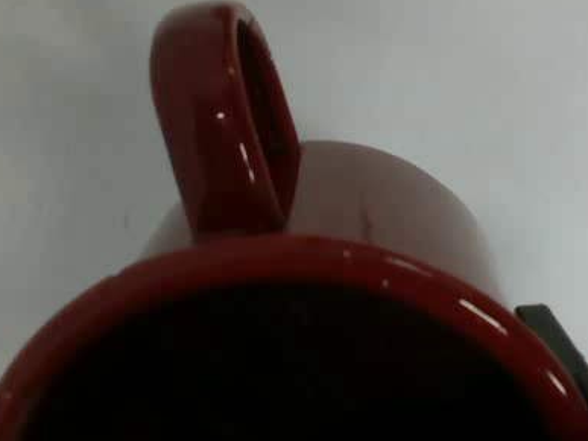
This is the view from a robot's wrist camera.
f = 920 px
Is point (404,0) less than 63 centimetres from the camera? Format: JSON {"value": true}
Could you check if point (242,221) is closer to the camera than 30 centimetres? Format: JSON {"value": true}
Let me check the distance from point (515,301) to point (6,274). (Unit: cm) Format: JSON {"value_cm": 17.4}
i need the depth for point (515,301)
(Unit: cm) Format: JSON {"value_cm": 30.8}
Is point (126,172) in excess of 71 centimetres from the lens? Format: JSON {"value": false}
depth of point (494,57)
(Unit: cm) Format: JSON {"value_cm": 29.7}
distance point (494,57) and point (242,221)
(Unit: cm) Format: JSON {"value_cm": 18.1}
